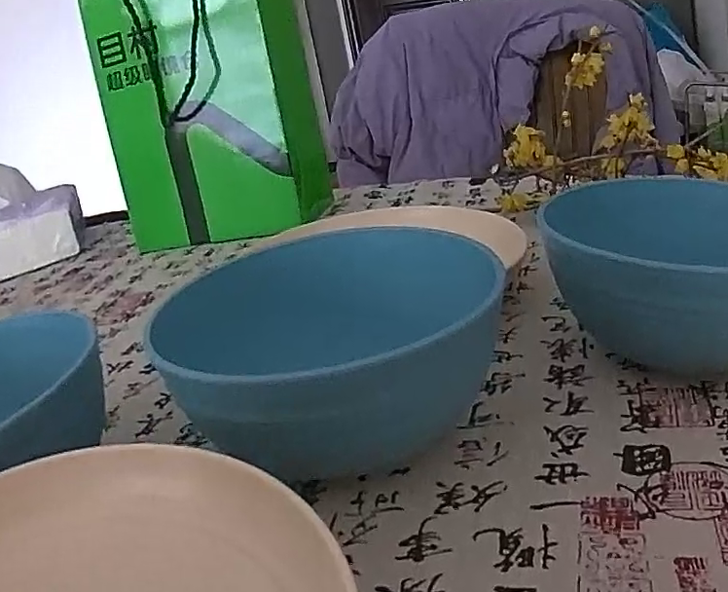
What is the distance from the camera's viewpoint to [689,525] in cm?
24.7

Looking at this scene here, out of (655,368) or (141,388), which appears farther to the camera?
(141,388)

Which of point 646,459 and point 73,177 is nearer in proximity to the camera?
point 646,459

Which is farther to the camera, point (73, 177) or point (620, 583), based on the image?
point (73, 177)

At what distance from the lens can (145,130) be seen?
26.05 inches

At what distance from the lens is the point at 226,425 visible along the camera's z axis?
261 millimetres

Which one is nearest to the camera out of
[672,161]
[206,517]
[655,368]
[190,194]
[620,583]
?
[206,517]

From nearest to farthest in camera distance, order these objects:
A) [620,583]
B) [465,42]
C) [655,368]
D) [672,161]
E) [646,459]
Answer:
[620,583] → [646,459] → [655,368] → [672,161] → [465,42]

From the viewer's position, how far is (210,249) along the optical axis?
0.671 m

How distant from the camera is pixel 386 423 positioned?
0.260 meters

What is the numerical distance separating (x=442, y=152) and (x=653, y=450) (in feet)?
3.362

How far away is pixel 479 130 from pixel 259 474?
1140mm

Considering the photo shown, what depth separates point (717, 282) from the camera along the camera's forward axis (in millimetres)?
279

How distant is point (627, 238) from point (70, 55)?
3186 millimetres

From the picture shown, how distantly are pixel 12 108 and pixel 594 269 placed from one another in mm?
3515

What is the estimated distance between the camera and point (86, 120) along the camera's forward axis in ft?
10.311

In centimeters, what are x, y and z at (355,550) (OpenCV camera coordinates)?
(-0.3, 9.7, 26.4)

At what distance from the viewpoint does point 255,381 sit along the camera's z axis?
0.241m

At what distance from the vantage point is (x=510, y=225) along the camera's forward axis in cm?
50.3

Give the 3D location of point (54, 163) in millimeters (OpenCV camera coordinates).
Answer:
(-1472, -710, 3270)

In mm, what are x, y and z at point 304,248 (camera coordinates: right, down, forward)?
(-31, -25, 380)

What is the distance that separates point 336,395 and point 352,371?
0.45 inches

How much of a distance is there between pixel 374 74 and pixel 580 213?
973 mm
